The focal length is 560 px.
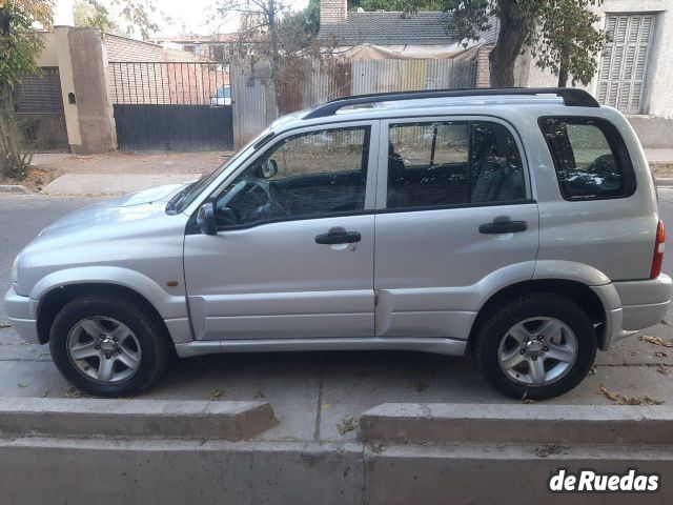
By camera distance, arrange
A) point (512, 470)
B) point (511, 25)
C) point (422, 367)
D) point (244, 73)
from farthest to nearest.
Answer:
point (244, 73) > point (511, 25) > point (422, 367) > point (512, 470)

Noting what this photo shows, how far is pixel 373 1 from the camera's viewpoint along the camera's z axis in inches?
1013

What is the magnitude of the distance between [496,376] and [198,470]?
72.2 inches

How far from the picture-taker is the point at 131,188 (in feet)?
38.6

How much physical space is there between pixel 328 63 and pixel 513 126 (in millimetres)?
12066

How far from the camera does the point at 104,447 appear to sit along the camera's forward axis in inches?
116

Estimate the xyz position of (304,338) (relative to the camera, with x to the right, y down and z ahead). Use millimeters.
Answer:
(-203, 541, 3529)

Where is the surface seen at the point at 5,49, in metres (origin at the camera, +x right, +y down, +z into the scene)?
(-6.55, -4.01, 11.07)

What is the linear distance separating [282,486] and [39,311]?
6.17 feet

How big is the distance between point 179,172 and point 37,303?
1027 cm

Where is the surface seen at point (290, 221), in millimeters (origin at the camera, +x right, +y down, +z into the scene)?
(-275, -186, 3359)

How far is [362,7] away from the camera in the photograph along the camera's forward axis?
26.7 metres

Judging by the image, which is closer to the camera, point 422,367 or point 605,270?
point 605,270

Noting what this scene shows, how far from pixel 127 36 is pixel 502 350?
20697mm

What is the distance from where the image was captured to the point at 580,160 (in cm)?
344

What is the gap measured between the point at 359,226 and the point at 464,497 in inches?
61.4

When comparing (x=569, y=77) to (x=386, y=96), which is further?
(x=569, y=77)

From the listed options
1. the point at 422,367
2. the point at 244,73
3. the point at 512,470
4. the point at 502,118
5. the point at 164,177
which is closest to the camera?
the point at 512,470

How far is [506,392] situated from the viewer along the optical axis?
350cm

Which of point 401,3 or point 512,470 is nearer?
point 512,470

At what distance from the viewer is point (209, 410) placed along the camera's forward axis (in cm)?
305

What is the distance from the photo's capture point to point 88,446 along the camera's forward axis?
9.73 ft

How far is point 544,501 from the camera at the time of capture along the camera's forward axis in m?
2.79
